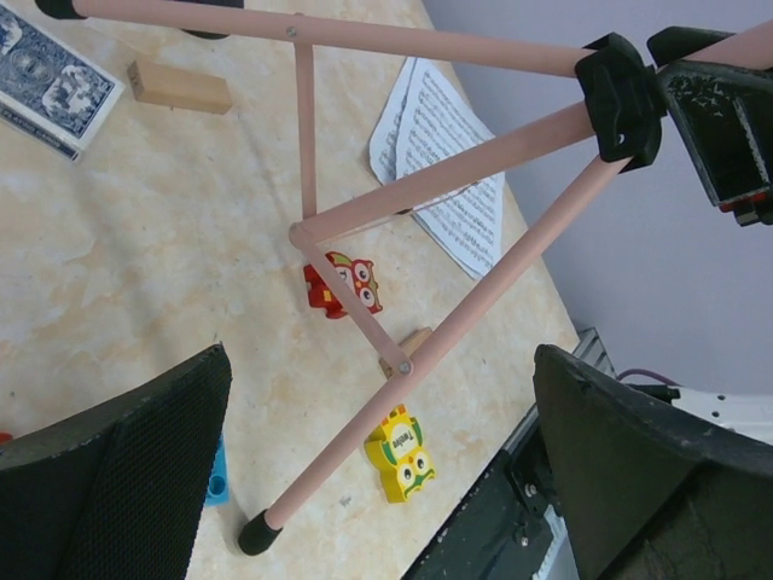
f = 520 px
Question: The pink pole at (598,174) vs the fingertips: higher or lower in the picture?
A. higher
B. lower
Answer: A.

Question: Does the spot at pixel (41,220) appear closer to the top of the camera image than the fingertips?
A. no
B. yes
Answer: B.

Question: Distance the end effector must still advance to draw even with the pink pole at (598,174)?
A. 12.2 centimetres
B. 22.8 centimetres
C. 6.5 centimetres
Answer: A.

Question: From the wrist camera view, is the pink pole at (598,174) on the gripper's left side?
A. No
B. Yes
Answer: A.

